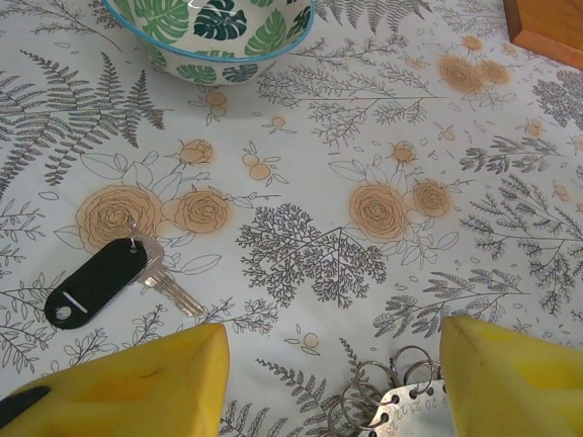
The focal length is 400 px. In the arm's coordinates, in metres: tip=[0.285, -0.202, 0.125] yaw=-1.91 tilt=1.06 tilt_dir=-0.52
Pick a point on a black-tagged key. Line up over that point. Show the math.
Black-tagged key: at (95, 283)
Going straight down, the gripper lands at: (264, 394)
Gap right in the picture ≈ -0.082 m
Gap up in the picture ≈ 0.043 m
Picture right, in the arm's axes = (cos(yaw), sin(yaw)) = (cos(-1.91), sin(-1.91)) = (-0.333, -0.943)
Picture up, in the arm's axes = (-sin(yaw), cos(yaw)) = (0.943, -0.333)
Move = gap right · picture right + gap up · picture up = -0.082 · (-0.333, -0.943) + 0.043 · (0.943, -0.333) = (0.068, 0.063) m
New position = tip + move = (0.285, -0.202) + (0.068, 0.063) = (0.353, -0.139) m
Distance to move = √(0.068² + 0.063²) = 0.093 m
Already lined up (within 0.02 m)? 0.093 ≥ 0.02, so no
